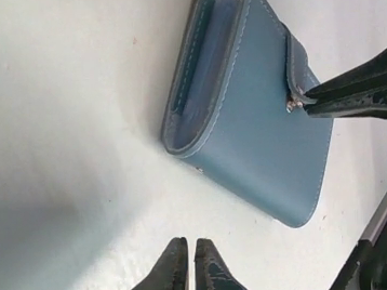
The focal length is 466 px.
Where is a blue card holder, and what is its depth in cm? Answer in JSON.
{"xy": [254, 105], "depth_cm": 18.6}
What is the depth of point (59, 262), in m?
0.140
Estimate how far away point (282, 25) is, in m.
0.200
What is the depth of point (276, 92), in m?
0.199
